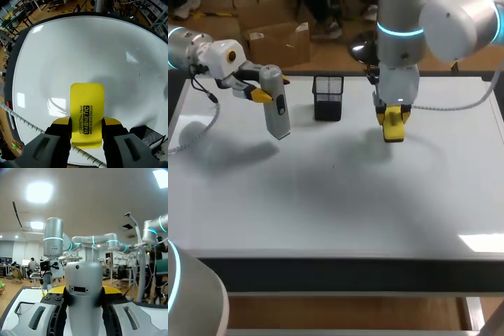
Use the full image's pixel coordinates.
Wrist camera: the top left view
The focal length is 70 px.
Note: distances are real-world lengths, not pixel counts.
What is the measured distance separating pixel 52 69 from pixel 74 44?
95 millimetres

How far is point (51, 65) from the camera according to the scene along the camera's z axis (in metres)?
0.188

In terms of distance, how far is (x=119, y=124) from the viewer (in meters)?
0.071

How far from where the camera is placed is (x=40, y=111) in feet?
0.585

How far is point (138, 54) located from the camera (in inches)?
6.81

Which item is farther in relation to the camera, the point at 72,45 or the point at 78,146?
the point at 72,45

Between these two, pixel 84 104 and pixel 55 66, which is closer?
pixel 84 104

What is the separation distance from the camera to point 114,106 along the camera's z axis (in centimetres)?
16.6

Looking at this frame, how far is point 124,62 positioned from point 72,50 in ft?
0.481

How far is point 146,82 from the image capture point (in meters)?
0.163

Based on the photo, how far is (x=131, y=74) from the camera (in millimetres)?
170

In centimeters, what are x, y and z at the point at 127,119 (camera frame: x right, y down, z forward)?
(11.9, 9.7, 15.9)

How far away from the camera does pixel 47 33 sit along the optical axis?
0.673 ft

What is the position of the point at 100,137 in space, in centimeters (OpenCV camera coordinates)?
(2.2, 7.4, 8.0)

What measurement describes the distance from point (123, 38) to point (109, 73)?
136 millimetres

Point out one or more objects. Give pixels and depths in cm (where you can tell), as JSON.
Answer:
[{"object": "whiteboard", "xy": [95, 52], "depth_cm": 18.2}, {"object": "eraser", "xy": [87, 113], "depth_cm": 8.8}, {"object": "holder", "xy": [150, 135]}]

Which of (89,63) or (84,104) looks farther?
(89,63)

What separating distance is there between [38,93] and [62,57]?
0.409 feet
